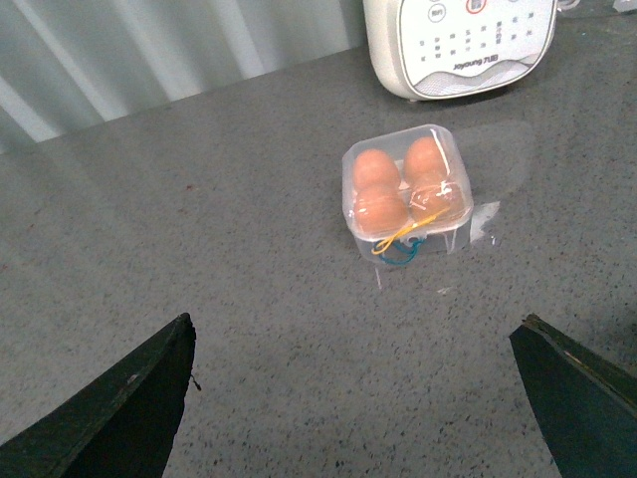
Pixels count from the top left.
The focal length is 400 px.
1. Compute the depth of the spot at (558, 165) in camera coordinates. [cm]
37
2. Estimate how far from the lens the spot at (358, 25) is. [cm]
64
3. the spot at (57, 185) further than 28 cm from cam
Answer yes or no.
Yes.
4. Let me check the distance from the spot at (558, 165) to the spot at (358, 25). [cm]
43
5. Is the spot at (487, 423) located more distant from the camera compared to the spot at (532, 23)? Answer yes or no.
No.
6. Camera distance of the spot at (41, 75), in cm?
68
